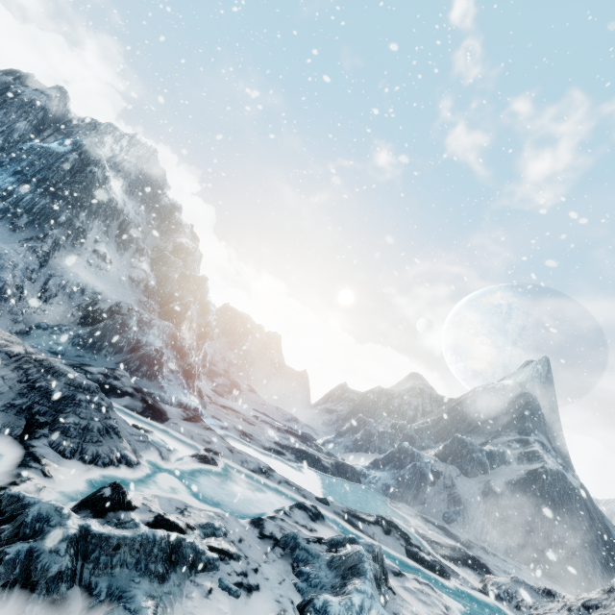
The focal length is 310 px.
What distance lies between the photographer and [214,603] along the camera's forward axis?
212 inches

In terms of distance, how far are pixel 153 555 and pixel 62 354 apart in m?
19.0

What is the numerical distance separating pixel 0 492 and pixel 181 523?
3.26 m

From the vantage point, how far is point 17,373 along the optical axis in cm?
930

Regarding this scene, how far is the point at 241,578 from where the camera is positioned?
246 inches

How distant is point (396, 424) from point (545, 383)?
99.2 ft

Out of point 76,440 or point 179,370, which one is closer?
point 76,440

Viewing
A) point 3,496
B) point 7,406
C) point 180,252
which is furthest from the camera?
point 180,252

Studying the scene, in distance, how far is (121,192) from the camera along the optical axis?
41031mm

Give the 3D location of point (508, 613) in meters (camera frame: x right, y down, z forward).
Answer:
(8.90, 13.54, 13.60)

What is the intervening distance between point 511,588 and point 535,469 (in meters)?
27.2

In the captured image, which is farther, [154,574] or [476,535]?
[476,535]

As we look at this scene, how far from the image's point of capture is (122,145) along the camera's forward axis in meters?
43.6

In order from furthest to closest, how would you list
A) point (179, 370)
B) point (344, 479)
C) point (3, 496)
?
point (344, 479)
point (179, 370)
point (3, 496)

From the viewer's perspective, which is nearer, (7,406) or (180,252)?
(7,406)

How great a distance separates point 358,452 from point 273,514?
3946cm

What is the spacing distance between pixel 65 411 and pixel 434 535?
79.1 feet

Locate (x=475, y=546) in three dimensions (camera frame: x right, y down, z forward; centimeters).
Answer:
(1389, 1978, 2547)

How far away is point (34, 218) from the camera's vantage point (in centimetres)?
2673

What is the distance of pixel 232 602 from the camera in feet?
18.5

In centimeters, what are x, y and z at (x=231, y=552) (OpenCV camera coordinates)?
(-166, 532, 670)

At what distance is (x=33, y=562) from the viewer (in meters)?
4.23

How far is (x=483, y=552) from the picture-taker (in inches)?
994
